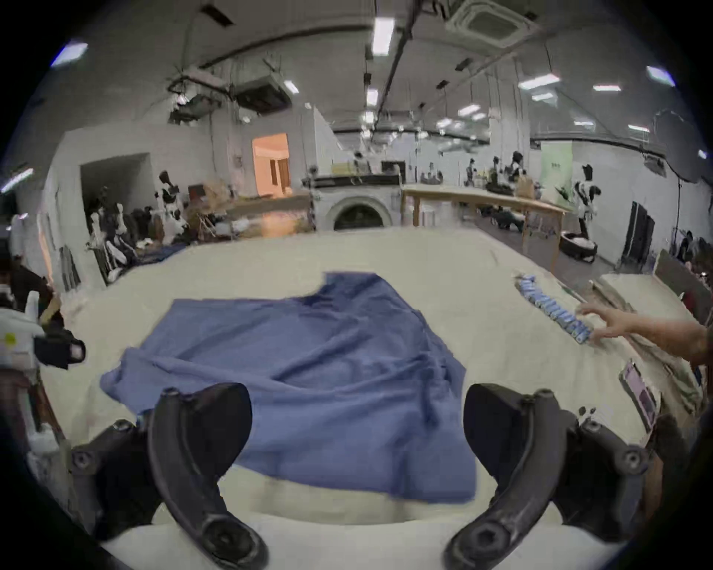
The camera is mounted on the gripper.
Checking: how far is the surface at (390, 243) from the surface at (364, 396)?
61.9 cm
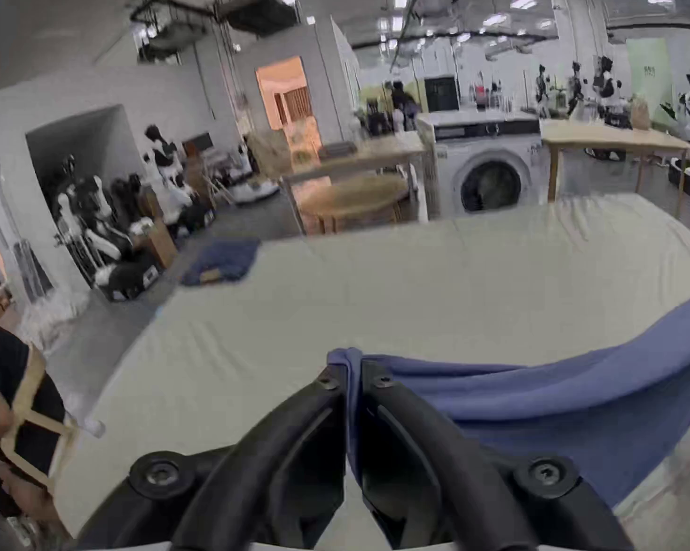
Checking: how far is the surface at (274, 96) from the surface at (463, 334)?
651.9 cm
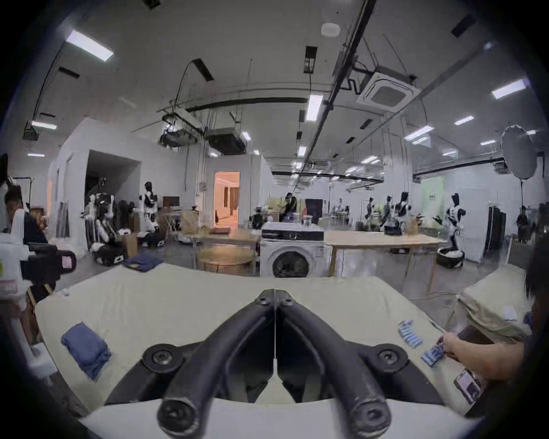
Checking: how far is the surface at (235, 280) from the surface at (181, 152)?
656.9 cm
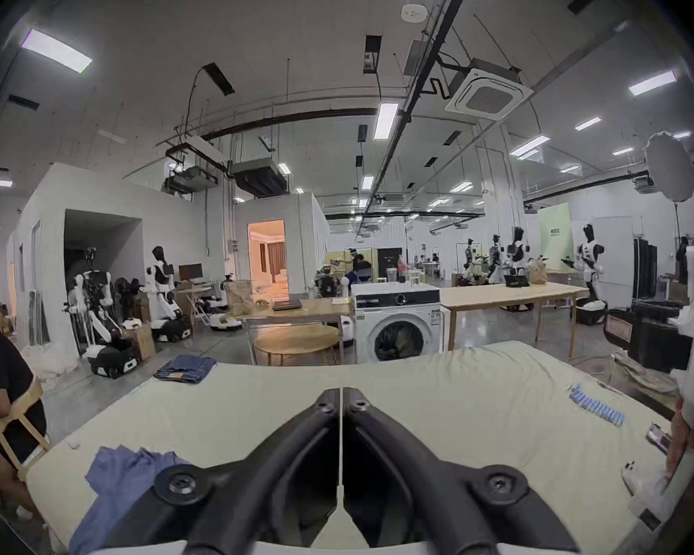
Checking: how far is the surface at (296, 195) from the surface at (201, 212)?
275.7 cm
